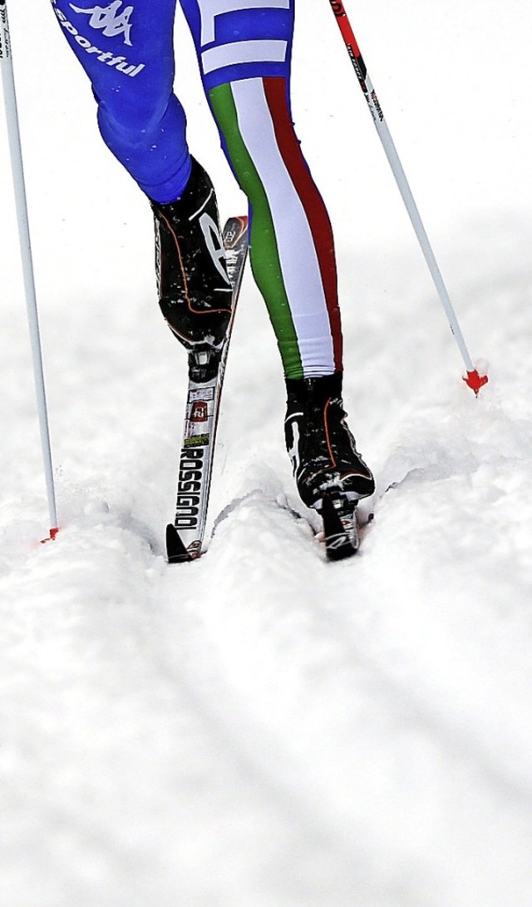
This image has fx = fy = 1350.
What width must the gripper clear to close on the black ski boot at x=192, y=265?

0.09 meters

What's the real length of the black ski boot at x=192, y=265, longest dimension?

0.26 meters

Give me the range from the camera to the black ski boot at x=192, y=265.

1.80 meters

